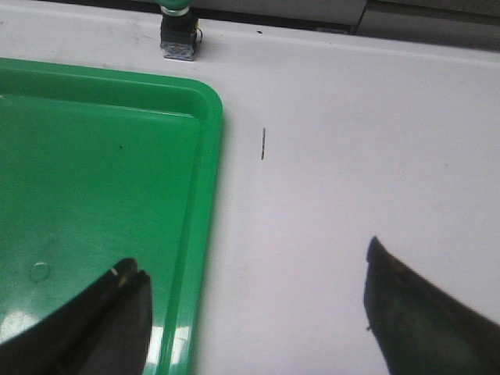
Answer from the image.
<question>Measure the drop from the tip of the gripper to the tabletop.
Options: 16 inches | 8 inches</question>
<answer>8 inches</answer>
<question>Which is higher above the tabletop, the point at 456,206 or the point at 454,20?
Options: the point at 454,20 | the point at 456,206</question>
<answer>the point at 454,20</answer>
